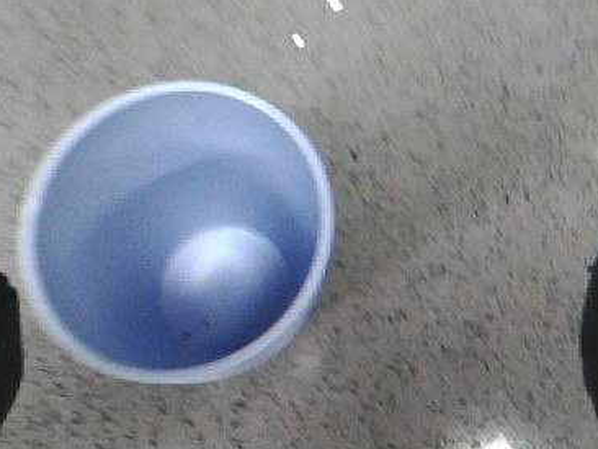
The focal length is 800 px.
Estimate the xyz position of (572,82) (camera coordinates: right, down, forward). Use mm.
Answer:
(112, -58, 321)

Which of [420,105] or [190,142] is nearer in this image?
[190,142]

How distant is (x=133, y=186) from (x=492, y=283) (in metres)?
0.14

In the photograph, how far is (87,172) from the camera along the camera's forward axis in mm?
224

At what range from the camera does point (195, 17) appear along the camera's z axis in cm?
33.5

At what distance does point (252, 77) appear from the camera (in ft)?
1.07

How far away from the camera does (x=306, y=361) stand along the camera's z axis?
29.8 cm

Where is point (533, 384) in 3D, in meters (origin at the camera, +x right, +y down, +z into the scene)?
(0.084, 0.057, 0.291)

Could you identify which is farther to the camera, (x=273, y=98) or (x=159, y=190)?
(x=273, y=98)

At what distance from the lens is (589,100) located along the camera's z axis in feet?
1.05

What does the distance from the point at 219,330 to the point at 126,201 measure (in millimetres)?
69

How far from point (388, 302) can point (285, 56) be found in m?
0.11

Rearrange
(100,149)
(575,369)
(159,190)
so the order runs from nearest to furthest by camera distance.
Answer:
(100,149), (159,190), (575,369)

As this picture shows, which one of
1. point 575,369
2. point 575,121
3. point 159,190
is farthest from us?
point 575,121

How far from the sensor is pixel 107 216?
247mm

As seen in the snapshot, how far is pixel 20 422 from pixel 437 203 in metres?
0.17

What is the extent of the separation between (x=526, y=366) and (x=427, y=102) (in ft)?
0.35

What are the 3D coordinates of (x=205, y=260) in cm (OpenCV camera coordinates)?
(-3.6, 1.3, 30.8)

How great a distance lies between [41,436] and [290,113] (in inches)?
5.87

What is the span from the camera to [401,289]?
302mm

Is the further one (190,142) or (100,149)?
(190,142)

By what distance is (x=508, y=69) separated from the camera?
32.4 centimetres

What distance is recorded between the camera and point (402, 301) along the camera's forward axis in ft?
0.99
